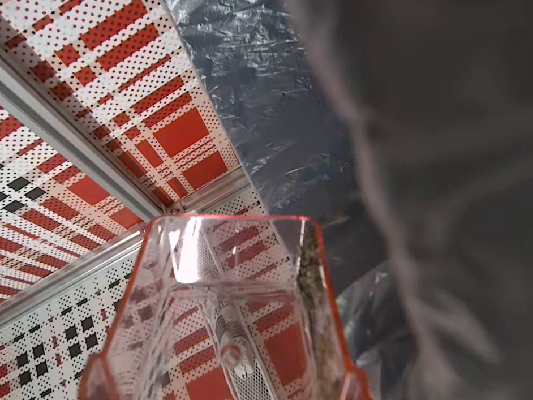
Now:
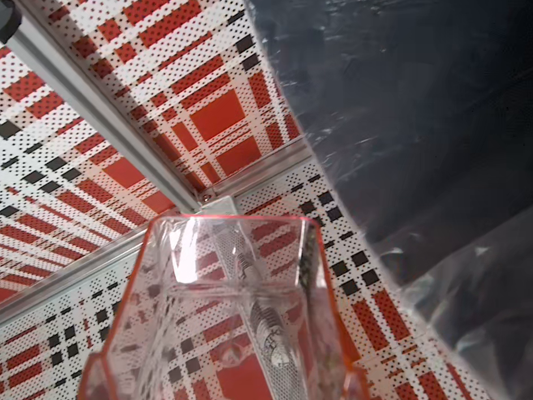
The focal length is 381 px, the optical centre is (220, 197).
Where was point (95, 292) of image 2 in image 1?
[65, 308]
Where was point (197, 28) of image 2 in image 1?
[156, 51]
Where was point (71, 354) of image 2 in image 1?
[40, 373]
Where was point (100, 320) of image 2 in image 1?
[69, 337]
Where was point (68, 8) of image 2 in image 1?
[24, 35]
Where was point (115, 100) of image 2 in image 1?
[76, 122]
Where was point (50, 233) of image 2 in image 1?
[16, 251]
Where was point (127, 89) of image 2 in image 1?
[88, 110]
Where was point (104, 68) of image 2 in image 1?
[64, 91]
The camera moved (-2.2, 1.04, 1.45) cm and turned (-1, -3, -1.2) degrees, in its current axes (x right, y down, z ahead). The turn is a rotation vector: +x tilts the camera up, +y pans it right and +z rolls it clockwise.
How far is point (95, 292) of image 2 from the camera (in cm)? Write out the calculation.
In image 1: (65, 308)
Lens distortion: small, but non-square pixels can throw off triangulation
Depth by eye ≈ 73.3 cm
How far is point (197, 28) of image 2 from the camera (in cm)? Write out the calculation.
In image 1: (156, 51)
Lens distortion: small, but non-square pixels can throw off triangulation
Depth by eye ≈ 42.4 cm
